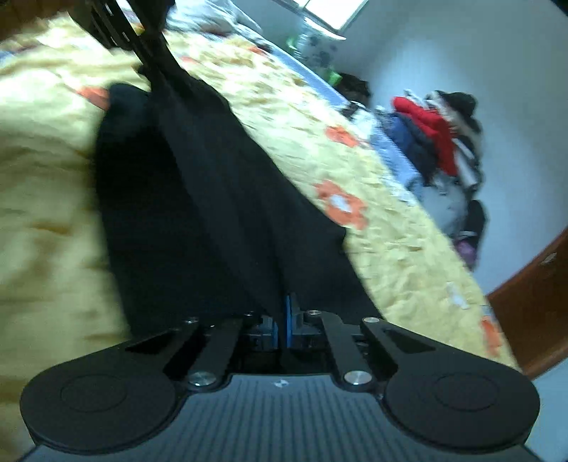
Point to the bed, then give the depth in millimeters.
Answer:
(391, 249), 358 millimeters

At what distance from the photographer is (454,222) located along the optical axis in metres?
1.610

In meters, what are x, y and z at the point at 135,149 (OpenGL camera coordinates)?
(-0.125, 0.077, -0.196)

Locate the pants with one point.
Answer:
(213,213)

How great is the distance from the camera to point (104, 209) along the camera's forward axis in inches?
6.18

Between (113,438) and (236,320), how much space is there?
0.062 metres

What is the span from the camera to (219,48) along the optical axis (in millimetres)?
596

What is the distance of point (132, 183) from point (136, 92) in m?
0.162

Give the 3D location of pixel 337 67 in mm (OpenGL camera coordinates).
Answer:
(599, 1795, -2322)

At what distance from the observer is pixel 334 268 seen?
228mm

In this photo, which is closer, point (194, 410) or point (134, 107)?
point (194, 410)

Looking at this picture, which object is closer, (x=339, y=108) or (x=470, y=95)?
(x=339, y=108)

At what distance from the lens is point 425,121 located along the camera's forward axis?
4.795ft

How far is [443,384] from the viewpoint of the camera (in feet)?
0.155

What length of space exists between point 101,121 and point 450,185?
6.826 ft

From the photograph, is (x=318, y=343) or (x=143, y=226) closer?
(x=318, y=343)

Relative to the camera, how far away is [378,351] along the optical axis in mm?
71

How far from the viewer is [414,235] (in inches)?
17.77

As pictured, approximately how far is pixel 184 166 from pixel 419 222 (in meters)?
0.500
